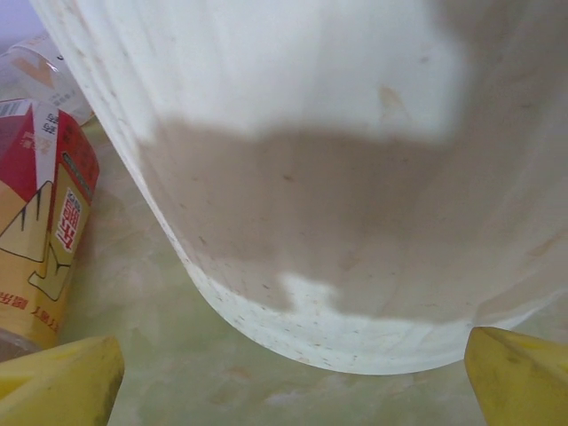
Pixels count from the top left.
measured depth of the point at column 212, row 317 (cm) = 17.2
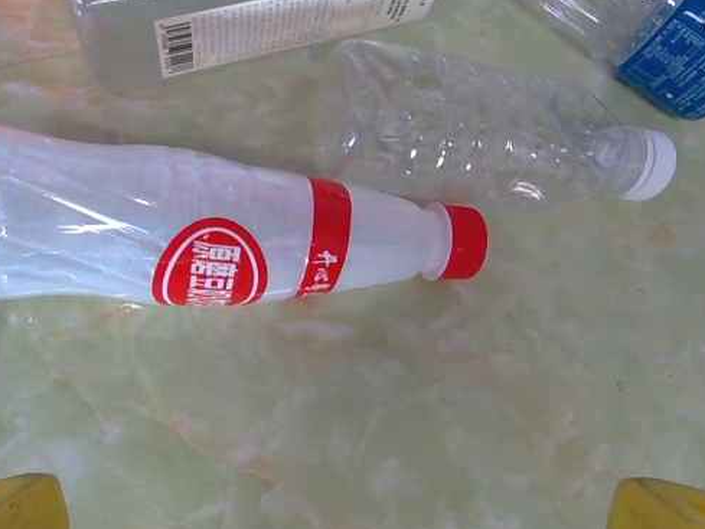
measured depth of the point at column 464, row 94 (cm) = 21.9
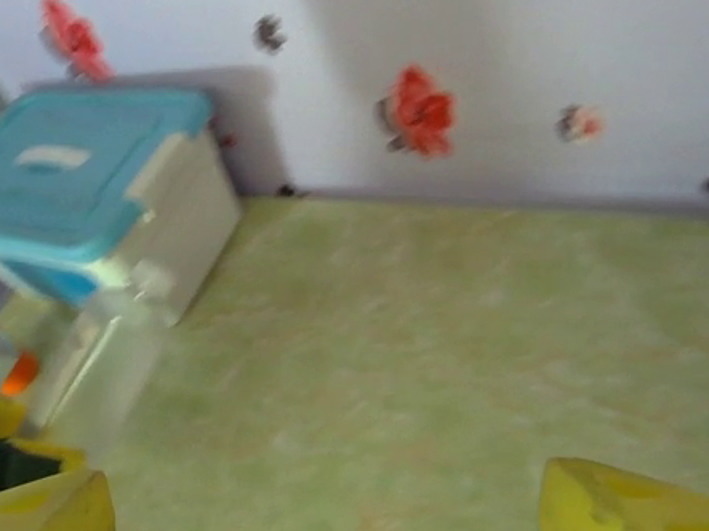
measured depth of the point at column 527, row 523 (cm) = 49.2
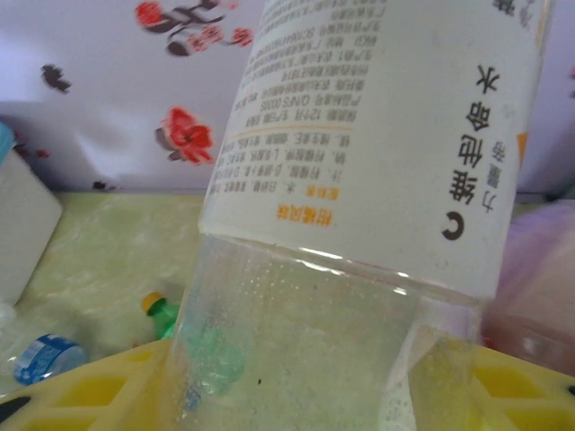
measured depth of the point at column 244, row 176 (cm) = 7.1
